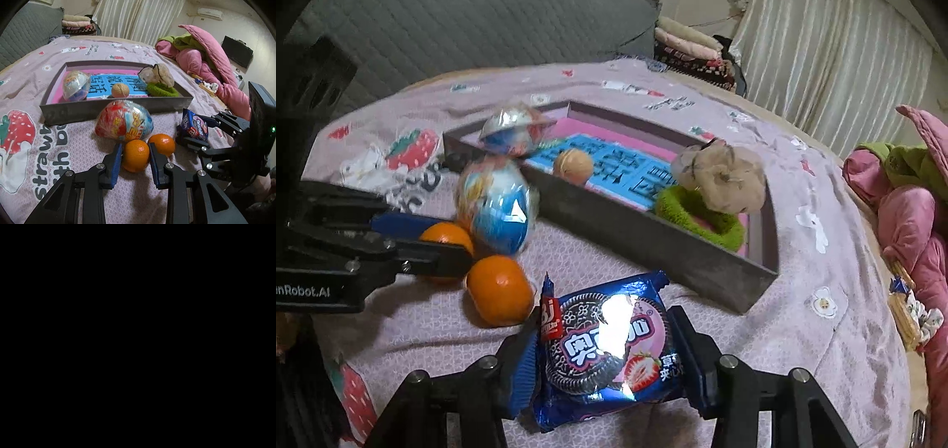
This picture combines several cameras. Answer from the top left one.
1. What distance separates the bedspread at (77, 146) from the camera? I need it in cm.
12.0 cm
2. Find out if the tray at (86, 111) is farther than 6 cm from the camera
Yes
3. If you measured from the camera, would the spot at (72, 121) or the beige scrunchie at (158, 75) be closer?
The spot at (72, 121)
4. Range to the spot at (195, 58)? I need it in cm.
54.1 cm
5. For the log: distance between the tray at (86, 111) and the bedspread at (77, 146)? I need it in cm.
5.0 cm
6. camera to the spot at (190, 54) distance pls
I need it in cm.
56.6 cm
